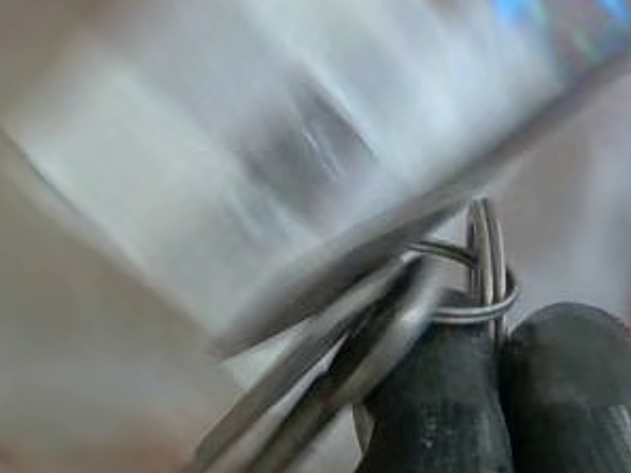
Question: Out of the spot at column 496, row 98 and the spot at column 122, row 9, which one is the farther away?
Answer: The spot at column 496, row 98

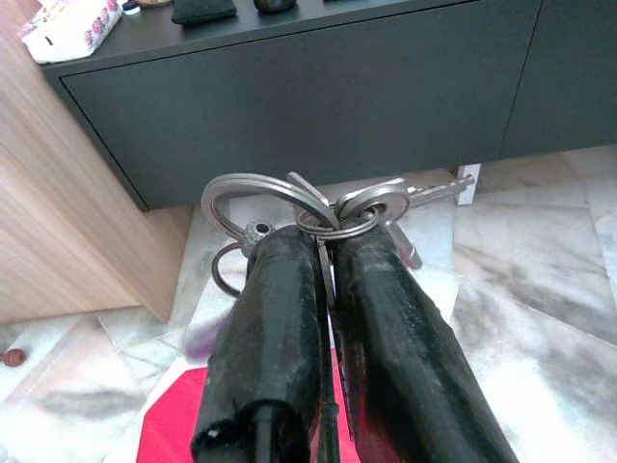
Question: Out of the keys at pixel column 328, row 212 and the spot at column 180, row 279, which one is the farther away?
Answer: The spot at column 180, row 279

